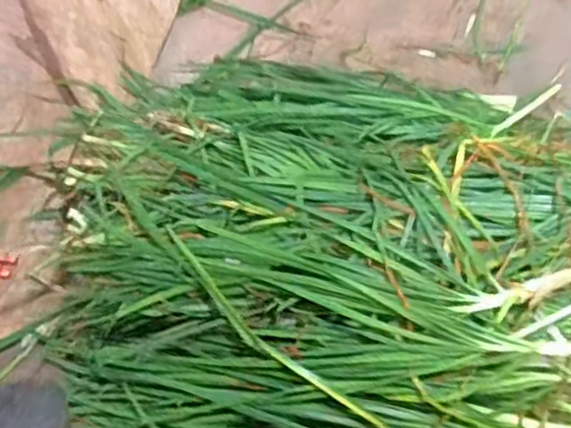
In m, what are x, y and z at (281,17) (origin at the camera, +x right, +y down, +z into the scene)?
(-0.005, -0.290, 1.021)

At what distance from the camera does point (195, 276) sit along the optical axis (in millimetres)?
679

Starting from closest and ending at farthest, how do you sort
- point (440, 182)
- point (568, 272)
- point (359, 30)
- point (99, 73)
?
point (568, 272)
point (440, 182)
point (99, 73)
point (359, 30)

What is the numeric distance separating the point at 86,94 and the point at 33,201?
0.146 metres

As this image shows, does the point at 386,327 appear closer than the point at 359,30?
Yes

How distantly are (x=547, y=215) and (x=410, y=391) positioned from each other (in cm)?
22.1

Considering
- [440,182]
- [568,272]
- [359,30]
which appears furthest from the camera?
[359,30]

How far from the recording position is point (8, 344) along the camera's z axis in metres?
0.763

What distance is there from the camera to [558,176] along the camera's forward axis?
2.296 feet

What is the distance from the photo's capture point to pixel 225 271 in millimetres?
683

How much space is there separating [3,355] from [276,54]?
529 millimetres

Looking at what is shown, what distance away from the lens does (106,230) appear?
0.702 metres

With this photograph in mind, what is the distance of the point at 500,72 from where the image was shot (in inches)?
37.51

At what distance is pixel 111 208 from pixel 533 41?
644 millimetres

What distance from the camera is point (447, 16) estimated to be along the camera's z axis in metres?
1.008

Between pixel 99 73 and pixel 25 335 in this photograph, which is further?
pixel 99 73

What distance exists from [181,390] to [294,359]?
4.72 inches

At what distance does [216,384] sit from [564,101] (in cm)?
59.2

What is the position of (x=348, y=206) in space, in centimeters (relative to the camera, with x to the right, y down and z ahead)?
(6.3, -0.8, 69.1)

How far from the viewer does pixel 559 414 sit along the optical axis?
0.698m

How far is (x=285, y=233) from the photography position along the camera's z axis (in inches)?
27.26

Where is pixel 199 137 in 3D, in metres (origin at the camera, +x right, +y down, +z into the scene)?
(-0.093, -0.083, 0.758)
